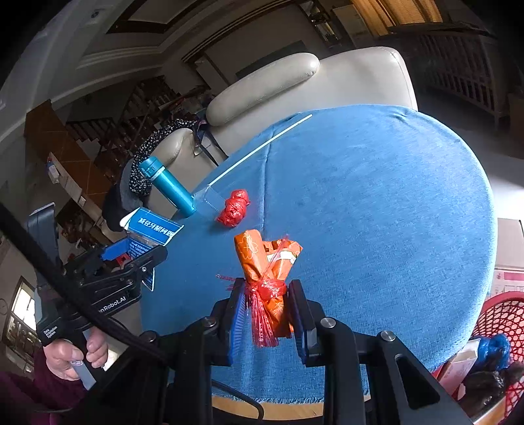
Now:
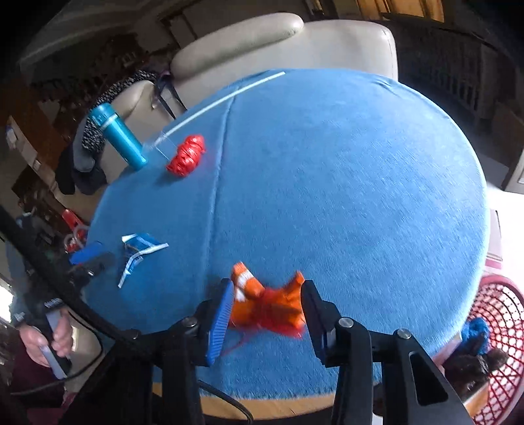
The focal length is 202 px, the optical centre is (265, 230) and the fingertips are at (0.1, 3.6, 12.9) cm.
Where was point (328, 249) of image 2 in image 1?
[348, 287]
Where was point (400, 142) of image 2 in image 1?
[413, 180]
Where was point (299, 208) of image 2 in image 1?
[327, 254]
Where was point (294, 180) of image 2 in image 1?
[323, 230]
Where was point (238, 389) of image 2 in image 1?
[274, 396]
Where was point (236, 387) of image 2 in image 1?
[273, 394]
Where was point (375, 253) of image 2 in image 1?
[386, 288]
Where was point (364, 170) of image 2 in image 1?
[381, 215]
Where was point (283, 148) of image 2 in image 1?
[313, 199]
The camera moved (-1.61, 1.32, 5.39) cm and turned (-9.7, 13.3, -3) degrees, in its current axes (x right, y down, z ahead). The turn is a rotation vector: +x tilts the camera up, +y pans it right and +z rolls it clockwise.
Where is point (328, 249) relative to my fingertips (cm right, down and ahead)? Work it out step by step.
Match in image 1: (348, 287)
Lens distortion: too large to triangulate
Depth by eye ≈ 16.8 cm
Right of the camera ≈ 5.4 cm
Down from the camera ≈ 1.7 cm
Offset = (right, down, depth) - fingertips = (5.4, 1.7, 16.8) - (0.1, 3.6, 12.9) = (5.3, -1.9, 3.9) cm
Between the fingers? no
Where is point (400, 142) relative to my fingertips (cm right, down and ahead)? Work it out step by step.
Match in image 1: (413, 180)
Lens distortion: noticeable, but triangulation still works here
With the camera's turn undone = (413, 180) rotated by (9.7, -13.3, 3) degrees = (359, 157)
Shift in x = 359 - 400 = -41 px
Pixels from centre = 359 - 265 = 94 px
Depth = (focal length × move right - pixels from centre × move ahead) / shift = (202 × (-1.61) - 94 × 5.39) / (-41) = (-325.22 - 506.66) / (-41) = -831.88 / (-41) = 20.3 cm
Right of the camera ≈ 17.8 cm
Down from the camera ≈ -11.6 cm
Offset = (right, down, depth) - fingertips = (17.8, -11.6, 20.3) - (0.1, 3.6, 12.9) = (17.7, -15.2, 7.4) cm
Between the fingers? no
